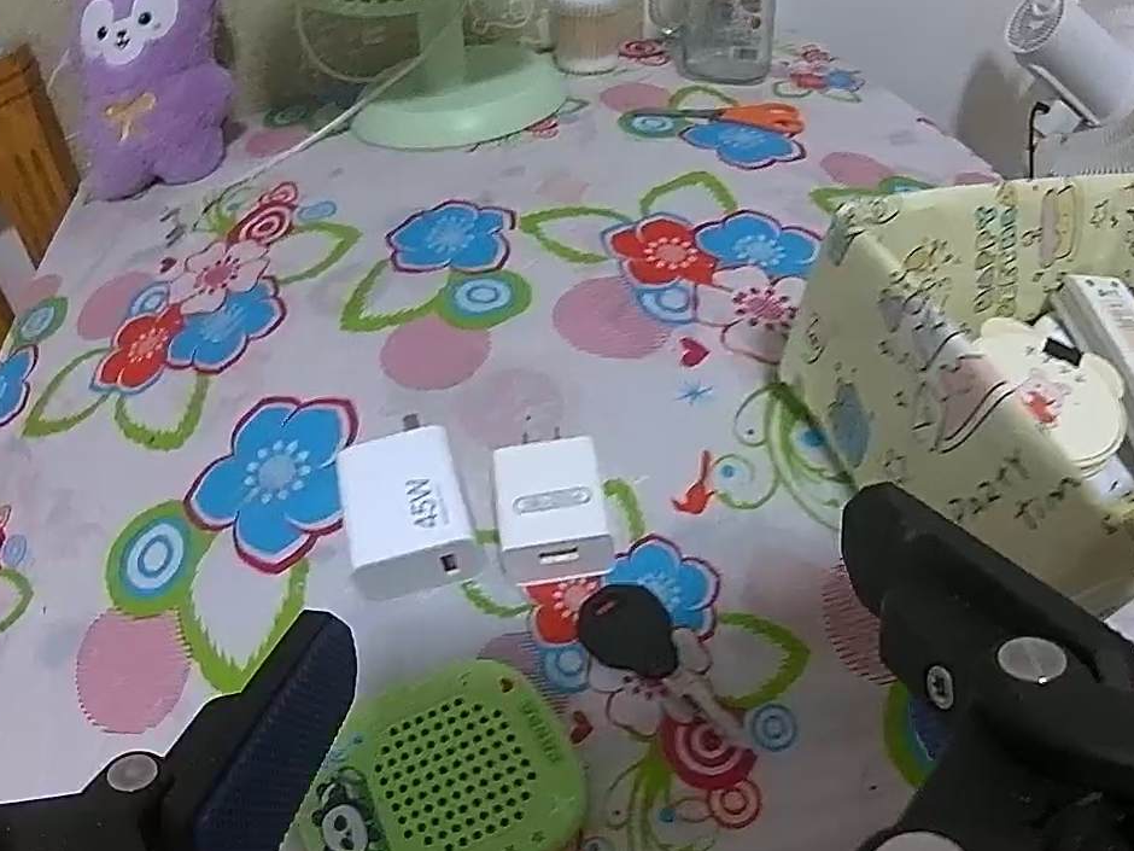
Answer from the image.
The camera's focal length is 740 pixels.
Input: If the swab pot at [589, 27] were laid flat and centered on top of the black key at [631, 627], would it overhang the edges?
Output: yes
Input: To slide the purple plush at [148, 57] until it touches the black key at [631, 627], which way, left or right, must the purple plush at [148, 57] be pushed as seen in the image?
Output: right
Input: If a cord tied at the lens exactly reached the purple plush at [148, 57], would it be too short for the black key at [631, 627]?
Output: no
Input: If a divider were set up midway between the black key at [631, 627] and the purple plush at [148, 57], which compartment would the purple plush at [148, 57] end up in, from the camera's view: left or right?
Output: left
Input: Would a stick that only spans the distance from the camera to the black key at [631, 627] be long enough to touch the purple plush at [148, 57] from the camera?
Output: no
Input: Which of the black key at [631, 627] or the green speaker at [444, 787] sits with a smaller gap to the image's lower border?
Output: the green speaker
